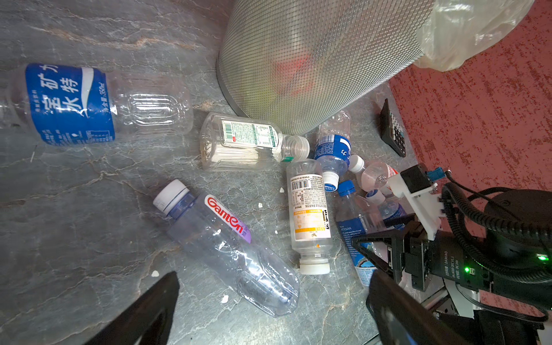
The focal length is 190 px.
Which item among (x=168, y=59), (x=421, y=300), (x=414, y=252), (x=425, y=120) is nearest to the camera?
(x=414, y=252)

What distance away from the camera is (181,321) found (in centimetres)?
19.5

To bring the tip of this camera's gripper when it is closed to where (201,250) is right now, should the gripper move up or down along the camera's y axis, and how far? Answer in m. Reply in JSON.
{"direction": "down", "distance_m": 0.021}

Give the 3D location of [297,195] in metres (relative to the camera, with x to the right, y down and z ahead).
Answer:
(0.034, 0.032, 0.278)

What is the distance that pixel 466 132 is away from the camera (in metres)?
0.621

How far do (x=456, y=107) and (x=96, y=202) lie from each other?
93.3 cm

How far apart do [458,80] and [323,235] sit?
30.07 inches

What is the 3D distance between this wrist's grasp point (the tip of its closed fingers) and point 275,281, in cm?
13.0

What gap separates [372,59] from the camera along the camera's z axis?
197mm

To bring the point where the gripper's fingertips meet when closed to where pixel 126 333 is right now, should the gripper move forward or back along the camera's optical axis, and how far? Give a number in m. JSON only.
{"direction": "back", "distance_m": 0.032}

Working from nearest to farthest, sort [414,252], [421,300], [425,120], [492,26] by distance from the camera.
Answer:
[492,26] → [414,252] → [421,300] → [425,120]

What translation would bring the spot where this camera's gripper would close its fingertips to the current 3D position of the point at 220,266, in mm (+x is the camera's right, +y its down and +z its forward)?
(-52, 38, 99)

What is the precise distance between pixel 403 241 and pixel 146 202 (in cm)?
31.5

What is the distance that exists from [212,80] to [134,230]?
22.8 centimetres

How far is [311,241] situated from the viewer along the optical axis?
0.253 meters

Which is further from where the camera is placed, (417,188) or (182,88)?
(417,188)

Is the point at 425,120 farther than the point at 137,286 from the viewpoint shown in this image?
Yes

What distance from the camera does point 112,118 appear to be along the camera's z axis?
0.174 meters

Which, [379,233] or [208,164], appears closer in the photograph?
[208,164]

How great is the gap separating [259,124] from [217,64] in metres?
0.142

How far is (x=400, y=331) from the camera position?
0.078 m

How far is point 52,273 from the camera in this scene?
16.0 centimetres

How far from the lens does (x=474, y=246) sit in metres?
0.218

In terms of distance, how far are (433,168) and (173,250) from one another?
2.732 ft

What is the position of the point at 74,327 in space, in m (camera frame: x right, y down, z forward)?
(-0.163, 0.119, 0.158)

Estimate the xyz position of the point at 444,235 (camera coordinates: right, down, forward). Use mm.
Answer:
(220, 77, 249)

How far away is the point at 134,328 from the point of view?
0.065 meters
